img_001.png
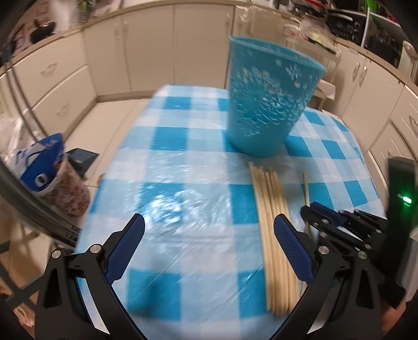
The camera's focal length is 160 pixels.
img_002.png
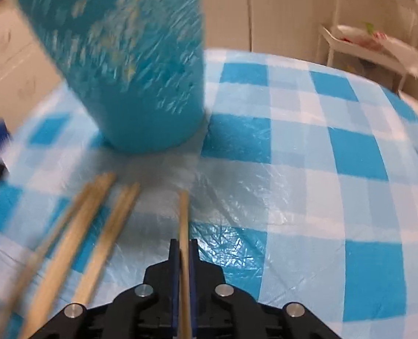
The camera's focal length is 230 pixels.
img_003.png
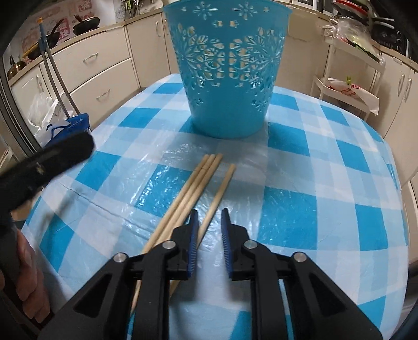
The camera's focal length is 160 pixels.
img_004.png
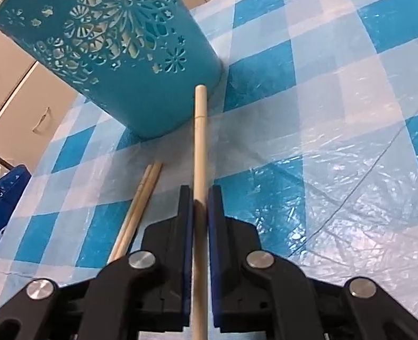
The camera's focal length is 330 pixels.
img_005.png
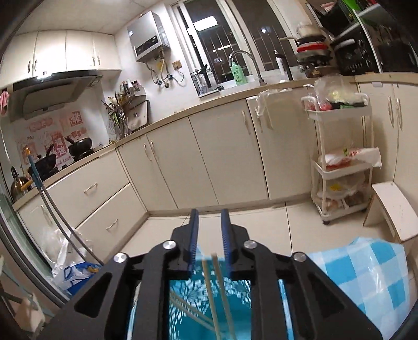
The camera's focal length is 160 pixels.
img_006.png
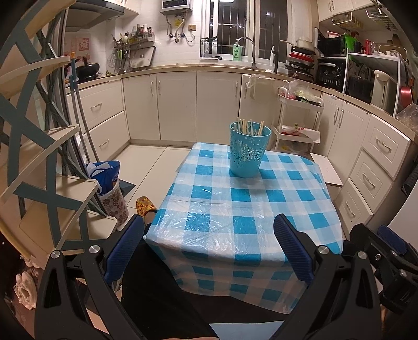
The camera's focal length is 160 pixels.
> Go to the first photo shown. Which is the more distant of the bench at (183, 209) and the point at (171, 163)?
The point at (171, 163)
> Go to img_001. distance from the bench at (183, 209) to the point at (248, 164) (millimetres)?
115 mm
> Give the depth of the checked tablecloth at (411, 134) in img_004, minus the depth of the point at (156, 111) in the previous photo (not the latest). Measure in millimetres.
-1433 mm
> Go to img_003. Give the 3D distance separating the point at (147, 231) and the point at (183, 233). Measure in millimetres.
51 mm
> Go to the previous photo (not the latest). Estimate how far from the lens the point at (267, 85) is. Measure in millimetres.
737 mm
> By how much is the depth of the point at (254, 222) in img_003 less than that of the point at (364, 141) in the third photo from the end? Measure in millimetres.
23 mm
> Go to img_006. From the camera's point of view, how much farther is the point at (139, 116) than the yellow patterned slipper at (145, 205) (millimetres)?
614 mm
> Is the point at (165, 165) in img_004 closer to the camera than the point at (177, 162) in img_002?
No
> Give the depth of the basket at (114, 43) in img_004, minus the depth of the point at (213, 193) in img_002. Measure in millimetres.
28 mm
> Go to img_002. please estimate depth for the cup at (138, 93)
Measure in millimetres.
137 mm
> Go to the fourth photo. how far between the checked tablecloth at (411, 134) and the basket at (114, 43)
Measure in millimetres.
178 mm
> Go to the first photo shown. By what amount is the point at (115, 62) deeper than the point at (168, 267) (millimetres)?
723 mm
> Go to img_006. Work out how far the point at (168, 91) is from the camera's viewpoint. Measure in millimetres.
1287 mm
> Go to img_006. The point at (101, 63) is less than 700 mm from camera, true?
No
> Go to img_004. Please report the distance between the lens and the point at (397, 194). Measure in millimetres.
125 mm
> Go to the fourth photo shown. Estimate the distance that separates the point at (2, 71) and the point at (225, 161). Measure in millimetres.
1346 mm
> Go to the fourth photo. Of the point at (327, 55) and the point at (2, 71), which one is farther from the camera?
The point at (2, 71)
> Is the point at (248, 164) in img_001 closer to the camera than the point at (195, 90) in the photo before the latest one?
Yes
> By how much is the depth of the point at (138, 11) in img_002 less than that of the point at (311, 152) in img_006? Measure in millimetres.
1083 mm
